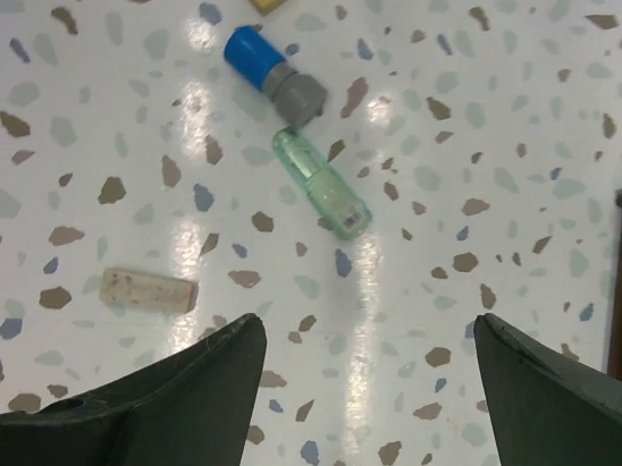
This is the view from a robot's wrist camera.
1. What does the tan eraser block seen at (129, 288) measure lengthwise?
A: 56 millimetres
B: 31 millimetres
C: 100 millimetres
A: 56 millimetres
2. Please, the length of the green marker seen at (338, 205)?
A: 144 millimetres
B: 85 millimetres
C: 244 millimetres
B: 85 millimetres
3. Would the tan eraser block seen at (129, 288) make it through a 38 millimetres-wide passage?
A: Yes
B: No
A: Yes
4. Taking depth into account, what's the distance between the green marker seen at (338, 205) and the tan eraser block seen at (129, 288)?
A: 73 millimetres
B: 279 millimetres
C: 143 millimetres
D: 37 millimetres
C: 143 millimetres
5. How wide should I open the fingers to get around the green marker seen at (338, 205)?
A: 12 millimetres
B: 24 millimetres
B: 24 millimetres
